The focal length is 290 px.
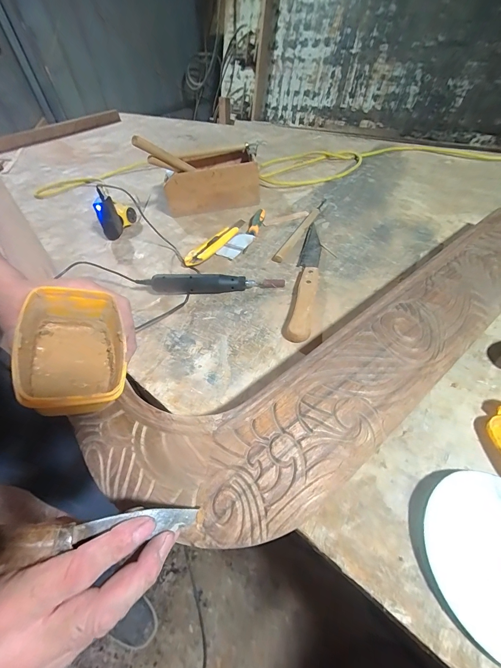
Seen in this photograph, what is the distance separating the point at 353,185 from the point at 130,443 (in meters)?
0.709

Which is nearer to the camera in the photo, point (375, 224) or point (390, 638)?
point (375, 224)

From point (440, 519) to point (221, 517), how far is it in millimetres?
169

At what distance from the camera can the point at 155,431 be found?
253 millimetres

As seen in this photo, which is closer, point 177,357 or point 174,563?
point 177,357

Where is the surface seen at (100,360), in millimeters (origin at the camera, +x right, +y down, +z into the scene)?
(-146, 26, 281)

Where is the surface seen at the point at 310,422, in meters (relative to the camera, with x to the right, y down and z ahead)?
(0.052, 0.078, 0.253)

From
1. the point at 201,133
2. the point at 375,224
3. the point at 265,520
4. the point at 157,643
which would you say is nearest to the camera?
the point at 265,520

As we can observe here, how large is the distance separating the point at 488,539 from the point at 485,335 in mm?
229

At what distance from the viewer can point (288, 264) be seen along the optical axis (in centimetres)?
48.5

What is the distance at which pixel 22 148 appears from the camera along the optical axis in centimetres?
130.5

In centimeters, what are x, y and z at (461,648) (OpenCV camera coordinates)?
(13.3, 19.9, 18.2)

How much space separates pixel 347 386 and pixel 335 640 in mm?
892

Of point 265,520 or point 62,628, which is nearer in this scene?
point 62,628

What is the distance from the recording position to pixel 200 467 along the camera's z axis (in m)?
0.234

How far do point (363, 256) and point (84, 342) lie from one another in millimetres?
427

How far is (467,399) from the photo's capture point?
11.65 inches

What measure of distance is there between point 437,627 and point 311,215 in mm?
587

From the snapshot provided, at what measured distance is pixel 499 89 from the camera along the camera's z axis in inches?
71.01

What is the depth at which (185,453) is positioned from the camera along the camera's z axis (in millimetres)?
241

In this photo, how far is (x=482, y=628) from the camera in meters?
0.183

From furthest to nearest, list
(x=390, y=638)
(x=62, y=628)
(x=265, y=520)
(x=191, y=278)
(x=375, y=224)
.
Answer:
1. (x=390, y=638)
2. (x=375, y=224)
3. (x=191, y=278)
4. (x=265, y=520)
5. (x=62, y=628)

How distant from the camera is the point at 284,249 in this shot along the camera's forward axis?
0.491m
